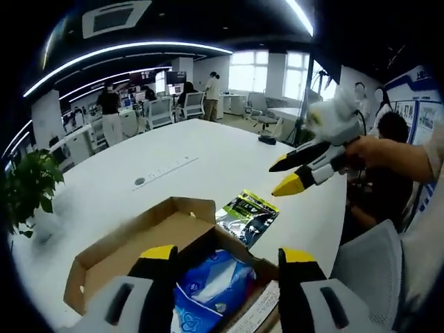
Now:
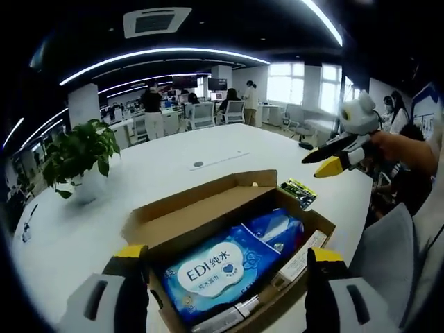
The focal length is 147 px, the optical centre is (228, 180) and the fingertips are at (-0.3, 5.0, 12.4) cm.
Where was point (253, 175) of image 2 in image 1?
[190, 204]
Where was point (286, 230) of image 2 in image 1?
[230, 287]
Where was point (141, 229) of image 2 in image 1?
[86, 279]
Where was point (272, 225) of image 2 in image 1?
[212, 278]
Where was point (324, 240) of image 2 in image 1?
[279, 297]
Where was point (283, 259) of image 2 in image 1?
[229, 318]
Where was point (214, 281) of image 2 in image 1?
out of view
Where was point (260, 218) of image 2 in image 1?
[197, 269]
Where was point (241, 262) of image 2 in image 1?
[179, 323]
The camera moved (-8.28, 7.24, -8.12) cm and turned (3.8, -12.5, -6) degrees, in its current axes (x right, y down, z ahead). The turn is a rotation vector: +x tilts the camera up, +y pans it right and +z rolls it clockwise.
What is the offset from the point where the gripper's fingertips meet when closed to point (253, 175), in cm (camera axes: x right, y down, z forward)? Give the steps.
Same point in image 1: (190, 204)
Lens distortion: small
Without the rotation = (190, 204) rotated by (-3.8, 12.5, 6) degrees = (220, 211)
Disparity in y = 211 - 175 = 36 px
Pixels from centre = 211 - 180 = 31 px
Depth = (focal length * move down - pixels from centre * move ahead) / disparity = (147 * 7.24 - 31 * (-8.12)) / 36 = (1064.28 - (-251.72)) / 36 = 1316 / 36 = 36.6 cm
Right of the camera = (x - centre x) * depth / focal length = (253 - 228) * 36.6 / 147 = 6.2 cm
Down from the camera = (y - centre y) * depth / focal length = (175 - 180) * 36.6 / 147 = -1.2 cm
Offset = (right, down, depth) - fingertips = (6.2, -1.2, 36.6) - (-0.3, 5.0, 12.4) = (6.5, -6.2, 24.2) cm
Would closing now pinch that exact spot? no
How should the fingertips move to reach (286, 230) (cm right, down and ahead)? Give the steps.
Same point in image 1: (230, 287)
Lens distortion: too large to triangulate
Depth ~ 23.6 cm
Right of the camera ~ 10.4 cm
Down from the camera ~ 8.9 cm
Offset = (right, down, depth) - fingertips = (10.4, 8.9, 23.6) - (-0.3, 5.0, 12.4) = (10.7, 3.9, 11.2) cm
Would closing now pinch that exact spot? no
